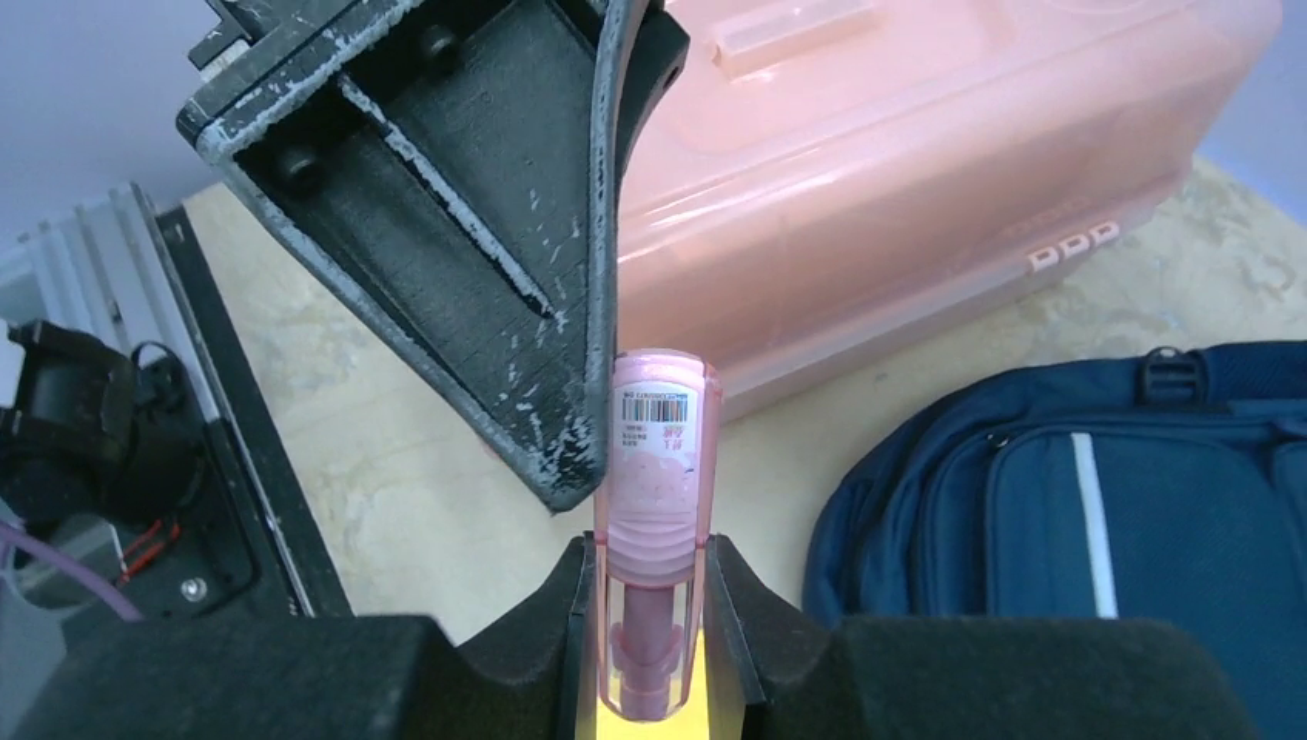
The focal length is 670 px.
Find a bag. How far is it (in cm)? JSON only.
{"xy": [1087, 492], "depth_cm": 36.0}
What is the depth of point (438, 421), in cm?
47.1
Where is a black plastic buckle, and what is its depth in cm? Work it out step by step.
Location: (1173, 373)
Opposite edges: (1139, 376), (1206, 376)
Apparent size = 1206 - 1139 = 67 px
True size ≈ 3.9 cm
Distance from the camera = focal length * true size / apparent size = 670 * 3.9 / 67 = 39.0 cm
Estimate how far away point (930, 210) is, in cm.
29.9
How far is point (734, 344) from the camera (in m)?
0.328
